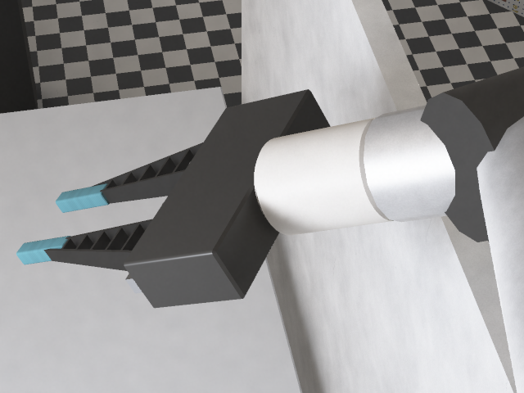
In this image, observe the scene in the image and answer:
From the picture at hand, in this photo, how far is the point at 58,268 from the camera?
1.157m

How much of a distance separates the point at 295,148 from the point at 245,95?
31.35 inches

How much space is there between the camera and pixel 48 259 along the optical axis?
2.159 feet

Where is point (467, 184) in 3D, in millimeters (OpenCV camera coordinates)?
(88, -5, 500)

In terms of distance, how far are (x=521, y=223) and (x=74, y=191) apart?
35.4 centimetres

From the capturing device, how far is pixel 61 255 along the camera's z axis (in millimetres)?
646

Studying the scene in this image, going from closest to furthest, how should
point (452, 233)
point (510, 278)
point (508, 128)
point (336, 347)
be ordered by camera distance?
point (510, 278), point (508, 128), point (452, 233), point (336, 347)

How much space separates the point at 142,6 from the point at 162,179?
72.82 inches

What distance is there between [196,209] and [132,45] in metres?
1.820

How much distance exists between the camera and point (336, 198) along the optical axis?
0.545 meters

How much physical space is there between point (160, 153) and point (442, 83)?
3.716ft

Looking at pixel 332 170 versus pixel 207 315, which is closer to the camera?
pixel 332 170

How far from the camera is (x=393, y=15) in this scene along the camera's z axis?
7.994ft

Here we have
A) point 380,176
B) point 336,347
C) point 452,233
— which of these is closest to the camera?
point 380,176

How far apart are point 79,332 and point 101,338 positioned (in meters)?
0.022

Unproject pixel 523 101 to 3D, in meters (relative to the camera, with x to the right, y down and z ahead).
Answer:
(0.108, -0.039, 0.483)

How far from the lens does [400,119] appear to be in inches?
20.92

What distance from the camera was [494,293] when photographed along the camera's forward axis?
2.011 feet

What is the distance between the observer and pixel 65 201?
69.4cm

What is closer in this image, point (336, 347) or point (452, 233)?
point (452, 233)

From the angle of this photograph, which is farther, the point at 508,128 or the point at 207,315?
the point at 207,315

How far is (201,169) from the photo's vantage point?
61.3cm

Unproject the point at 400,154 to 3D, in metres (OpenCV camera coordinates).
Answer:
(0.062, -0.019, 0.521)
